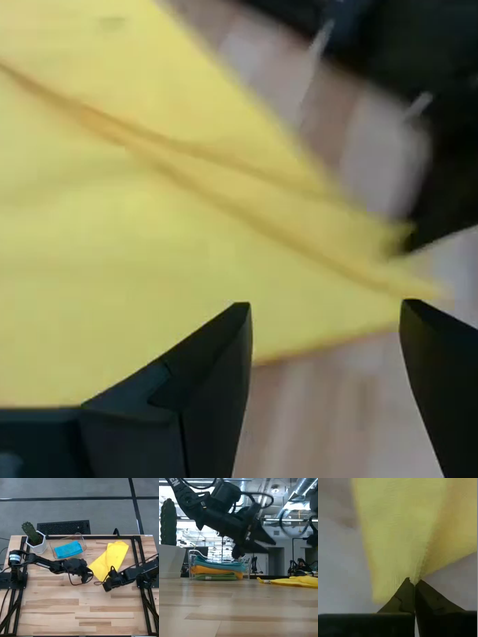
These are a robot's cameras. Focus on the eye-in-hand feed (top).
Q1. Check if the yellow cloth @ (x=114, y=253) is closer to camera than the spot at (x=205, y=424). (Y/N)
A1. N

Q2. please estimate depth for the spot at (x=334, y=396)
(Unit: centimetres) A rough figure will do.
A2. Around 20 cm.

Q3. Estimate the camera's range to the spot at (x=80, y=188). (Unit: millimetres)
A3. Close to 220 mm.

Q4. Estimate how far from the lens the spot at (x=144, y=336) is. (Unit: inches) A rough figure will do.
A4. Depth: 7 in.

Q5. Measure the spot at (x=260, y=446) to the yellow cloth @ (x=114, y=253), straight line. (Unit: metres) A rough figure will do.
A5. Around 0.10 m.

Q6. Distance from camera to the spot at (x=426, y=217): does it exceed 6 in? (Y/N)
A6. Y

